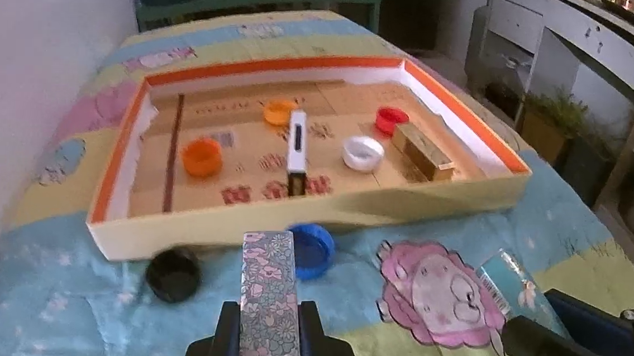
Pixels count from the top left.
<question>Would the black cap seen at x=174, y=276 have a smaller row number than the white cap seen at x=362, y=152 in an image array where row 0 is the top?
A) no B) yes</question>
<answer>A</answer>
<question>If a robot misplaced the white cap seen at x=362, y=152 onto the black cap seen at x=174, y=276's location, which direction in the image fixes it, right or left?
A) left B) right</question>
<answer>B</answer>
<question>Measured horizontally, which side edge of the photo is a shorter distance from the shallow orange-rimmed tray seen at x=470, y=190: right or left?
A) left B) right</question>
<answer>B</answer>
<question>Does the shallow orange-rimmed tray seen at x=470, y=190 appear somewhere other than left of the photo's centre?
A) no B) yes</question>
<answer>B</answer>
